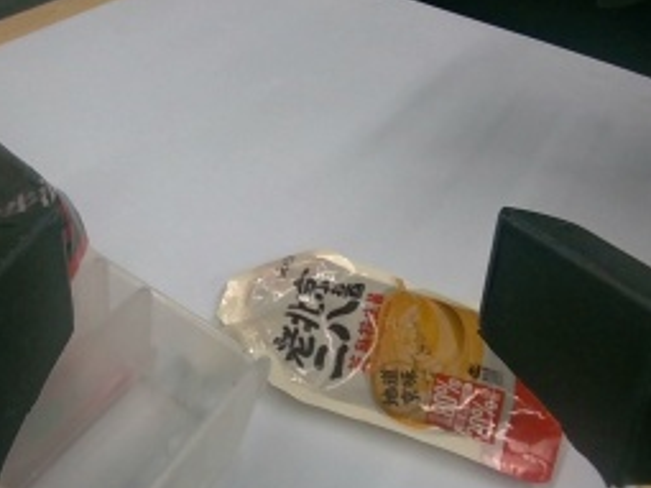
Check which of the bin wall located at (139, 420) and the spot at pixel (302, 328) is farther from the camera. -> I think the spot at pixel (302, 328).
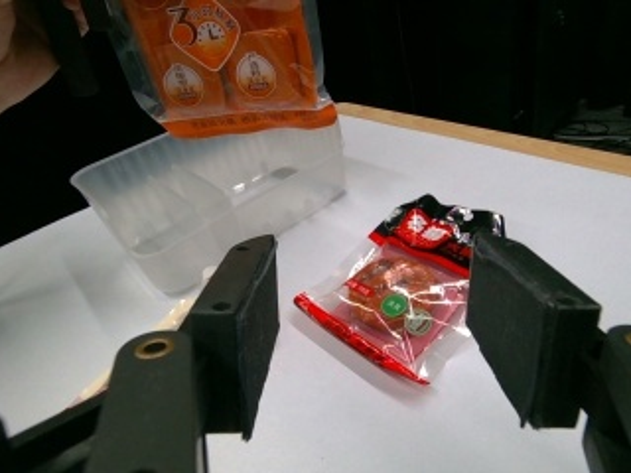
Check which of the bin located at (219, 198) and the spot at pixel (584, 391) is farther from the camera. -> I think the bin located at (219, 198).
